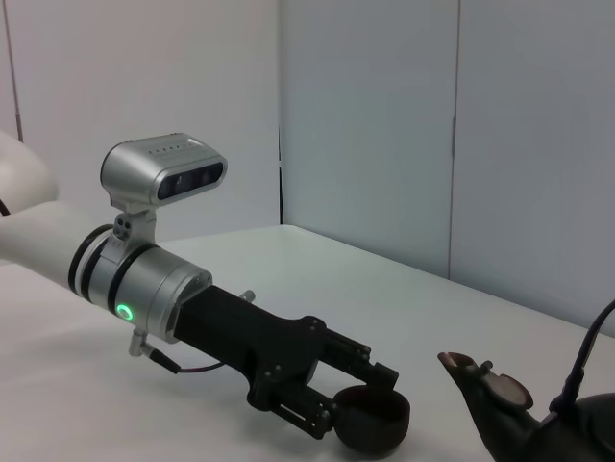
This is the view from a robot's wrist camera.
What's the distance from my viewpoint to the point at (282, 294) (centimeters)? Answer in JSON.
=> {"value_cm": 67.8}
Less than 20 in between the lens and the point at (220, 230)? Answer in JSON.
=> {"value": false}
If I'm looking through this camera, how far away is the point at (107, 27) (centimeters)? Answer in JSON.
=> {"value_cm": 80.3}
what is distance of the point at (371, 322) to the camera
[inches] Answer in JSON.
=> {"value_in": 23.3}
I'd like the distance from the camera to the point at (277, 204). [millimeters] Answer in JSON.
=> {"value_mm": 1020}
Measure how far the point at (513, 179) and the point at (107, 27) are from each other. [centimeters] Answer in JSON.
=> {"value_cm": 57.2}
